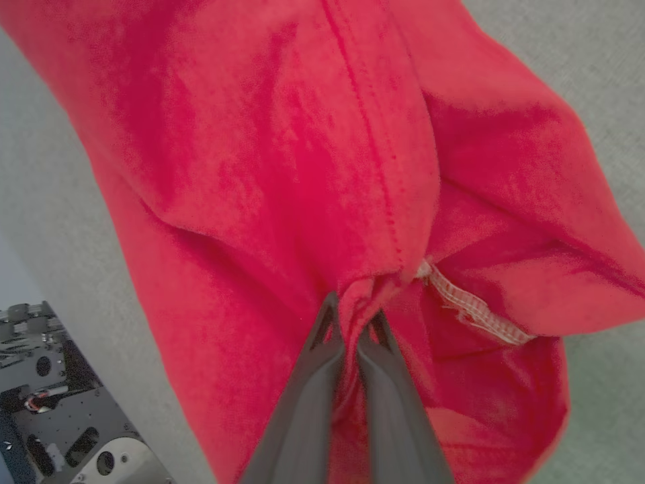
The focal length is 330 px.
Give the depth of the point at x=611, y=144 relative to the camera.
a. 8 centimeters b. 13 centimeters
Answer: b.
Let me know the depth of the point at x=560, y=37.
a. 20 centimeters b. 10 centimeters c. 29 centimeters d. 14 centimeters
Answer: d.
Next, the distance between the point at x=101, y=259 and the point at x=572, y=439.
a. 23 centimeters b. 33 centimeters c. 49 centimeters d. 16 centimeters
Answer: a.
How far would I have to move to get from the point at x=44, y=201 to the point at x=644, y=427 in a straight line?
a. 51 centimeters b. 31 centimeters
Answer: b.
